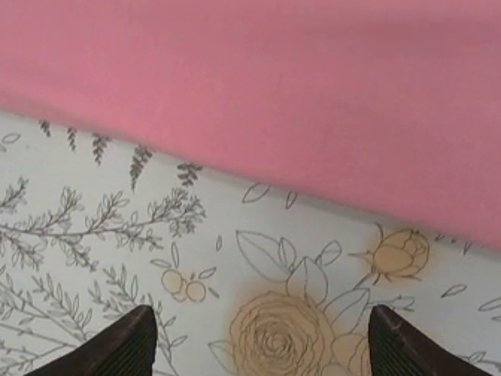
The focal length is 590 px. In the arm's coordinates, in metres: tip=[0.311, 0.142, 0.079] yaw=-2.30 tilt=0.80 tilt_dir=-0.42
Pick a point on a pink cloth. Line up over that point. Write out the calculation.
Pink cloth: pixel (485, 61)
Spot straight below the gripper: (319, 276)
Offset right in the image ≈ 0.054 m
Offset up in the image ≈ 0.073 m
Image right, in the arm's axes = (cos(yaw), sin(yaw)) = (cos(-2.30), sin(-2.30)) = (-0.666, -0.746)
Image up, in the arm's axes = (-sin(yaw), cos(yaw)) = (0.746, -0.666)
Move = offset right × image right + offset up × image up = 0.054 × (-0.666, -0.746) + 0.073 × (0.746, -0.666) = (0.018, -0.089) m
Goal = tip + move = (0.311, 0.142) + (0.018, -0.089) = (0.329, 0.053) m
Distance to move = √(0.018² + (-0.089)²) = 0.091 m
Lined up already (within 0.02 m)? 0.091 ≥ 0.02, so no
